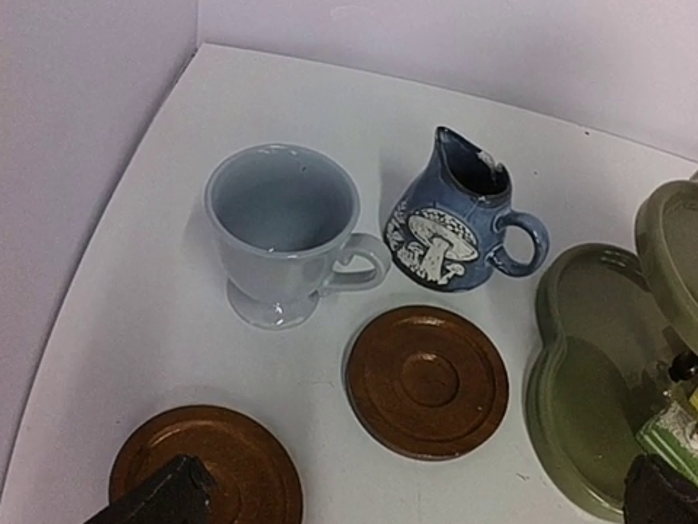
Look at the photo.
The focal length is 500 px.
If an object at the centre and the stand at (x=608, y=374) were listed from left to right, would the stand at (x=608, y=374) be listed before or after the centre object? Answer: after
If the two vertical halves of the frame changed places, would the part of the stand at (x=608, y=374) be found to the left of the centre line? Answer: yes
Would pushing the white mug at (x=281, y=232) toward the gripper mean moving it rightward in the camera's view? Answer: yes
